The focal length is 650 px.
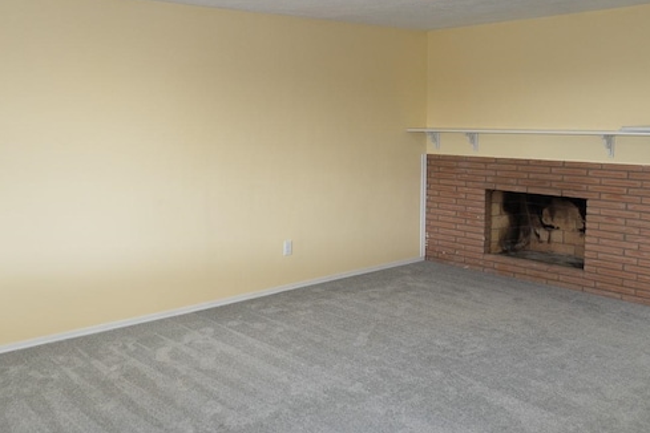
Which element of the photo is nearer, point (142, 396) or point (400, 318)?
point (142, 396)

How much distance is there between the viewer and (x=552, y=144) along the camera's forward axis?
5203mm

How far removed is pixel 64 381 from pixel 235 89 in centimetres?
228

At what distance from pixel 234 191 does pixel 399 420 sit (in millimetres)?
2290

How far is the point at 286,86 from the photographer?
4.93 metres

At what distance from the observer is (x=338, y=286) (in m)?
5.22

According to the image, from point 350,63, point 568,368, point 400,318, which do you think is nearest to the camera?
point 568,368

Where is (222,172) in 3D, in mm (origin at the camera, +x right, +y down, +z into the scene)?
(-732, -319, 4626)

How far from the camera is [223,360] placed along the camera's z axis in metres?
3.64

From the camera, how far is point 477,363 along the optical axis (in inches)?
143

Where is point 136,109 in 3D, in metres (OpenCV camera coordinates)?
(-1.21, -0.69, 4.13)

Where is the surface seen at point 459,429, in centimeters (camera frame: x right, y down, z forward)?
(58, 92, 288)

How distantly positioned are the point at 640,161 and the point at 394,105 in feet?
6.63

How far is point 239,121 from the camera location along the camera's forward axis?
4.68m

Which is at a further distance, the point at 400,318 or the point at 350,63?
the point at 350,63

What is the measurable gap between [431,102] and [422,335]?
8.79 ft

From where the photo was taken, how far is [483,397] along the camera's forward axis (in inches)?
126

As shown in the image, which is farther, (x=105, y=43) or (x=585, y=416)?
(x=105, y=43)

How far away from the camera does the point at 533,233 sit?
595cm

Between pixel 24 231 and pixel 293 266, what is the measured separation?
208cm

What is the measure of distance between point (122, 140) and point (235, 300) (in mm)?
1453

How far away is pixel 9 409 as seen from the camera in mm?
3023

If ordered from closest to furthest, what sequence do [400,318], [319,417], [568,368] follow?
[319,417], [568,368], [400,318]
